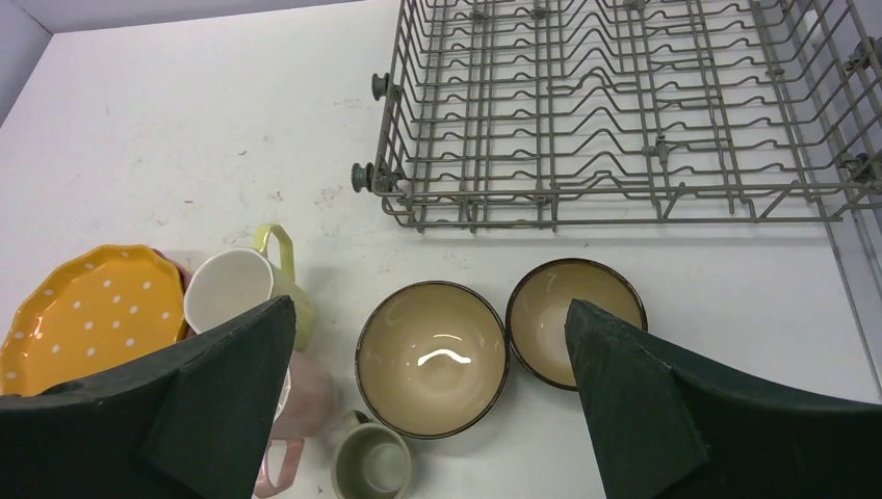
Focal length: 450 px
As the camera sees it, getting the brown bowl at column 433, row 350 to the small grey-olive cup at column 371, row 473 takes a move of 2.1 inches left, 4.1 inches down and 1.2 inches back.
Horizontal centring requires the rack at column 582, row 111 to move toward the left.
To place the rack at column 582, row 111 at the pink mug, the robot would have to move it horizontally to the left in the image.
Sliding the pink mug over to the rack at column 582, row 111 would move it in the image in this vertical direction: up.
